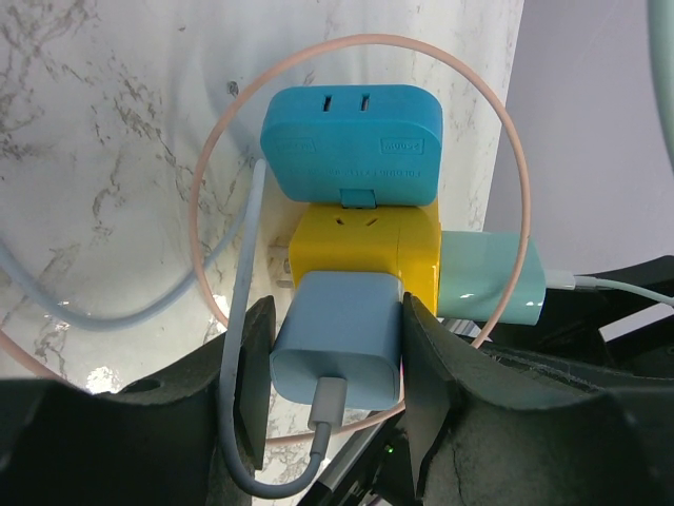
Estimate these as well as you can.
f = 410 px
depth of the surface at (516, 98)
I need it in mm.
465 mm
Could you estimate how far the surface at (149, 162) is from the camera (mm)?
137 mm
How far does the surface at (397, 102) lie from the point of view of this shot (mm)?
133 mm
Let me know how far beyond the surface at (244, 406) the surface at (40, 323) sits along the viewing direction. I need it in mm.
32 mm
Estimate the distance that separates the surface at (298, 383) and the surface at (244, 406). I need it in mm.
35 mm
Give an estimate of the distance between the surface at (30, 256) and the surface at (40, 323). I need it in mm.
22 mm
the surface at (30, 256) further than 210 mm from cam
no
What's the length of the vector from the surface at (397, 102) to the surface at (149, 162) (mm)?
84 mm
